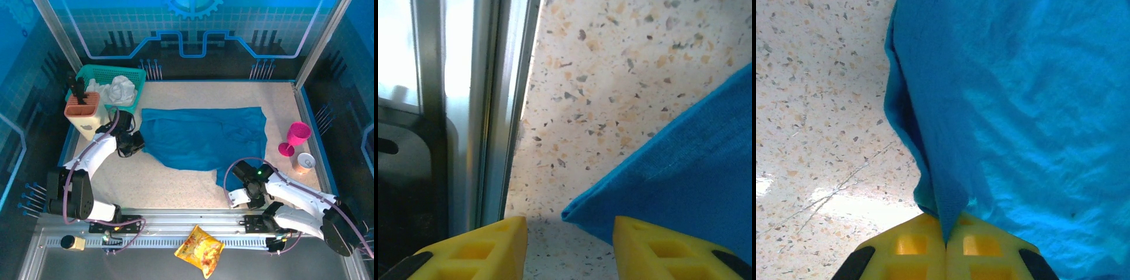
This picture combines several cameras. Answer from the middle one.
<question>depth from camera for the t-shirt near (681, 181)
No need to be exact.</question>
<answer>Approx. 92 mm.</answer>
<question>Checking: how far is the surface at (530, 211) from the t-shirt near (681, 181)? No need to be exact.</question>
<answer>Approx. 66 mm.</answer>
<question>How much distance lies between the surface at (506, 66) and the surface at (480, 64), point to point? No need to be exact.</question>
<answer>Approx. 8 mm.</answer>
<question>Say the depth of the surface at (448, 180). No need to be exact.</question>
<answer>Approx. 100 mm.</answer>
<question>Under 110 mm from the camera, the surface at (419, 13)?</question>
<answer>Yep.</answer>
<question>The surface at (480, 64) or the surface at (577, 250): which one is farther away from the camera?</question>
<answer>The surface at (577, 250).</answer>
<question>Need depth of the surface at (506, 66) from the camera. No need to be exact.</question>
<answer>Approx. 77 mm.</answer>
